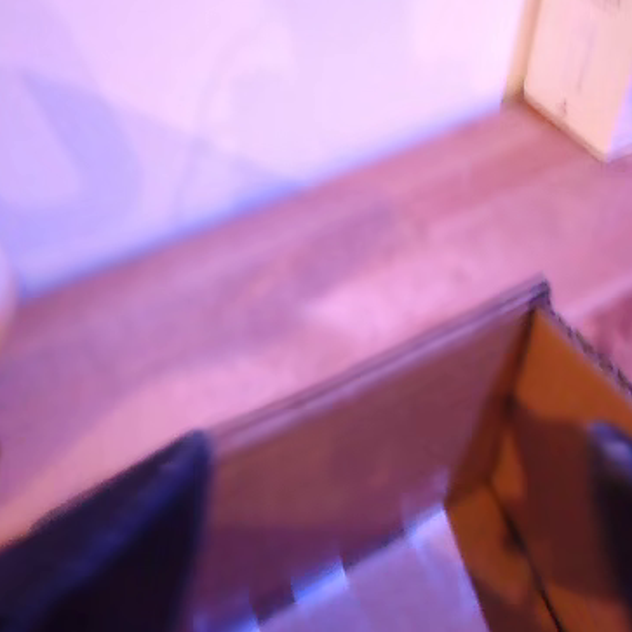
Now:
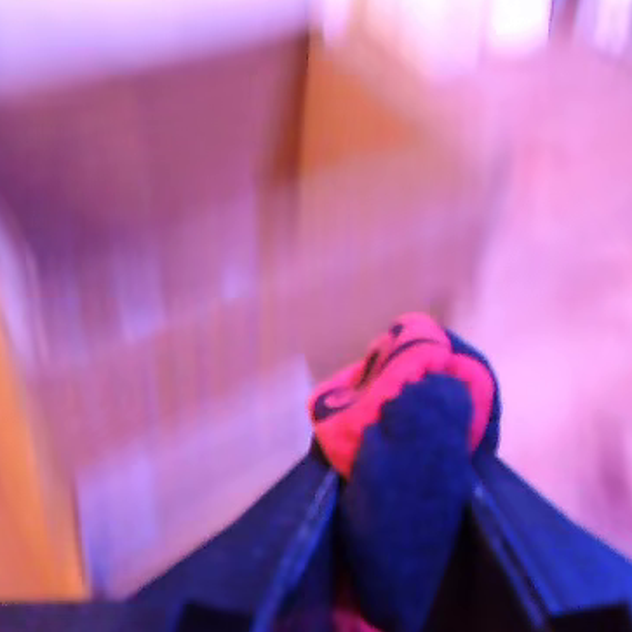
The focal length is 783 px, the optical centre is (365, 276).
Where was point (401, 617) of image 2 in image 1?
moved
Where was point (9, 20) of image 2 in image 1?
[149, 154]
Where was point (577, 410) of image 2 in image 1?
out of view
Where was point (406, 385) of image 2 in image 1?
moved
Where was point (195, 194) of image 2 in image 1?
[389, 475]
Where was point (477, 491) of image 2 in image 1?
on the gripper
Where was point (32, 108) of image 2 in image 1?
hidden
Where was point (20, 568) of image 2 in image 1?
out of view
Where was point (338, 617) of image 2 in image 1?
on the gripper
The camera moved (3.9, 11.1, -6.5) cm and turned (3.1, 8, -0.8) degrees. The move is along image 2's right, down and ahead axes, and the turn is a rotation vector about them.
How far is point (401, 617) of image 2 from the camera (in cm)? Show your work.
Match in image 1: it moved, so can't triangulate
Estimated depth: about 9.2 cm
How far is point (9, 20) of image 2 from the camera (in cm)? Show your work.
Match in image 1: (149, 154)
Lens distortion: small
With the camera's turn undone = (149, 154) rotated by (-3.1, -8, 0.8) degrees = (29, 188)
Parallax in y = 188 - 20 = 168 px
Pixels from centre = 188 - 276 = -88 px
Depth = (focal length * move down - pixels from centre * move ahead) / parallax = (783 * 11.1 - (-88) * (-6.5)) / 168 = (8691.3 - 572) / 168 = 8119.3 / 168 = 48.3 cm
